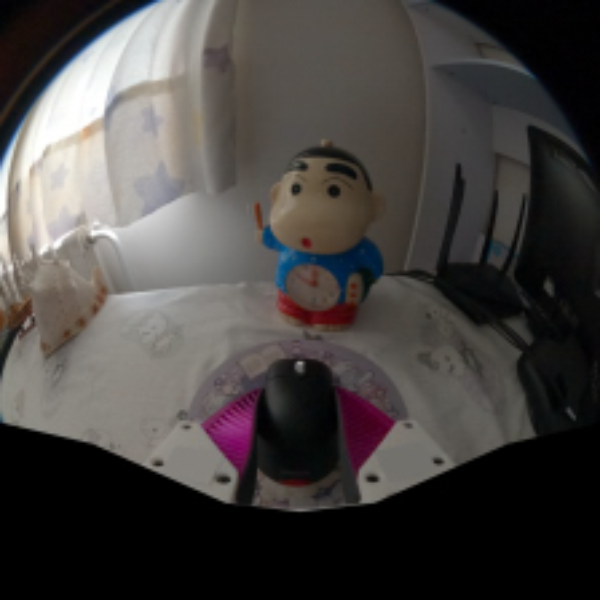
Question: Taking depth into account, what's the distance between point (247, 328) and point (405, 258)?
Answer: Somewhere around 51.8 cm.

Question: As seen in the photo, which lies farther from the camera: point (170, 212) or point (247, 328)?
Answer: Point (170, 212).

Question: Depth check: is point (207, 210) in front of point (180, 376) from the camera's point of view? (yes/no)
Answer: No

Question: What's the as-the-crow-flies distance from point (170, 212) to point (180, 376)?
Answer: Close to 45.5 cm.

